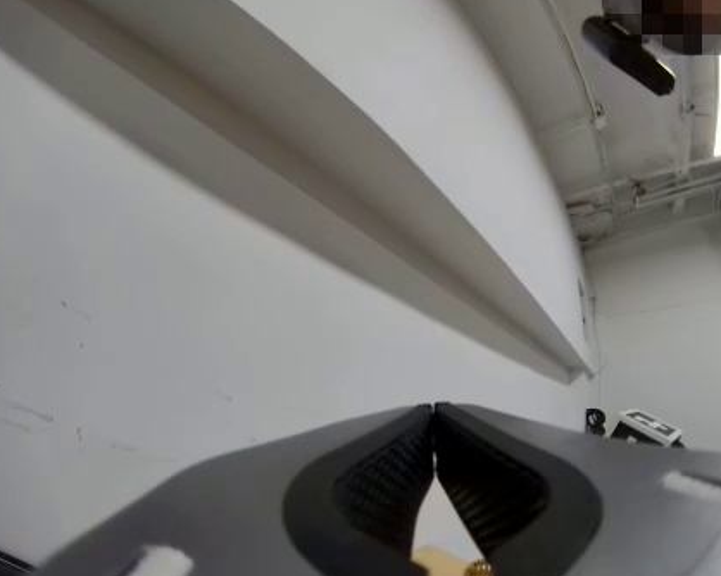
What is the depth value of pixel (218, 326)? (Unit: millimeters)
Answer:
343
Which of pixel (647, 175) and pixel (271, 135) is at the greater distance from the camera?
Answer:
pixel (647, 175)
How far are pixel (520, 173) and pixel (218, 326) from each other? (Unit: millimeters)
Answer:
1156
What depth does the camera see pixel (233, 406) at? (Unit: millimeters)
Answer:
333
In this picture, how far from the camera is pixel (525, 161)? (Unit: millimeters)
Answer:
1028
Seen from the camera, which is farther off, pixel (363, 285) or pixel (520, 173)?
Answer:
pixel (520, 173)
